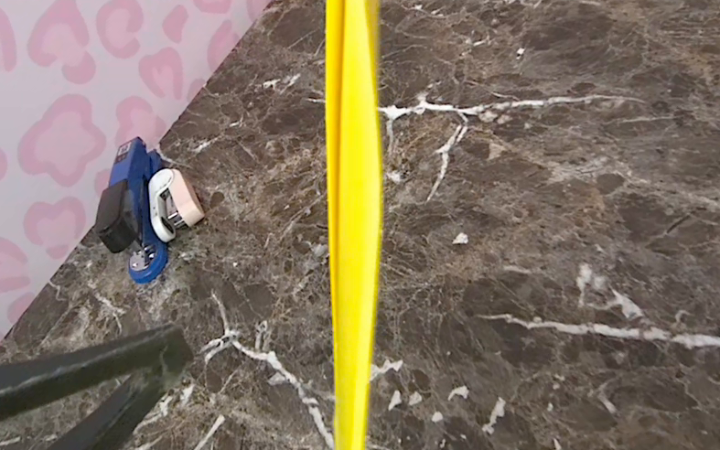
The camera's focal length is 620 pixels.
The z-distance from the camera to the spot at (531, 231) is 0.417 m.
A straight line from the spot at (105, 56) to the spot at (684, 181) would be 0.537 m long.
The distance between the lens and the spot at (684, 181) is 0.394 m.
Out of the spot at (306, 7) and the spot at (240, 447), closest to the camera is the spot at (240, 447).
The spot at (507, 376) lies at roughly 0.373 m from the camera.
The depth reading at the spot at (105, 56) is 0.617 m.
